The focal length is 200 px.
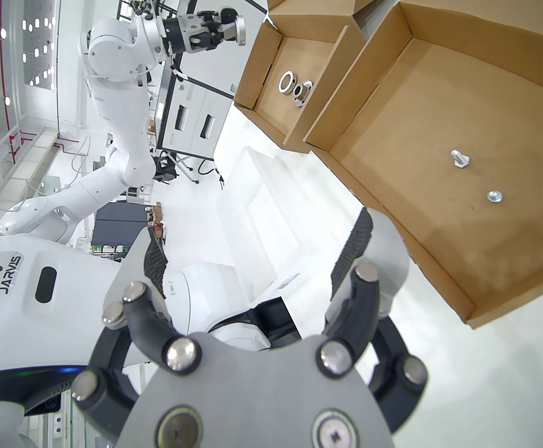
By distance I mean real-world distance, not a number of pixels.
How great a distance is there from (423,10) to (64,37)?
687.6cm

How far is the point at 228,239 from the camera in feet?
1.583

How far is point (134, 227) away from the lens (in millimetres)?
3946

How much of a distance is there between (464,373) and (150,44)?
0.664 metres

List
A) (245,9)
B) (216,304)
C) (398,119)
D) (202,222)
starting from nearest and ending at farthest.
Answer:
(398,119) → (216,304) → (245,9) → (202,222)

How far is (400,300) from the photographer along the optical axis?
269mm

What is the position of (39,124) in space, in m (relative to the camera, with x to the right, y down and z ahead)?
(-5.627, -2.377, 4.776)

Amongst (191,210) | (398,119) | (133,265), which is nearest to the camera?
(133,265)

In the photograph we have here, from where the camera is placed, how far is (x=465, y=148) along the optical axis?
21.8cm

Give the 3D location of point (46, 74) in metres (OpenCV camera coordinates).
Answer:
(-4.908, -3.302, 4.184)

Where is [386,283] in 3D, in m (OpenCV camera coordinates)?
(0.048, 0.025, 0.075)

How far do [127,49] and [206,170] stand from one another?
97.16 inches

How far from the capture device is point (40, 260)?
1.113 ft

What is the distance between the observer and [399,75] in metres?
0.283

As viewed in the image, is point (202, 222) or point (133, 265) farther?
point (202, 222)

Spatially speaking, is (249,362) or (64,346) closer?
(249,362)

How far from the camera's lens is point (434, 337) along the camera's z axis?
231 mm

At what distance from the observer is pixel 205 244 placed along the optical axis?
253.5 centimetres

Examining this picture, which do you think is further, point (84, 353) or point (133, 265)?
point (84, 353)

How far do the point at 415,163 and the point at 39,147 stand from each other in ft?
24.291

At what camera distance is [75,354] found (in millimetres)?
316

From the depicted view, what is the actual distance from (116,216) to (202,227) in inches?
93.55

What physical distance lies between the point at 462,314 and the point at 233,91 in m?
1.103
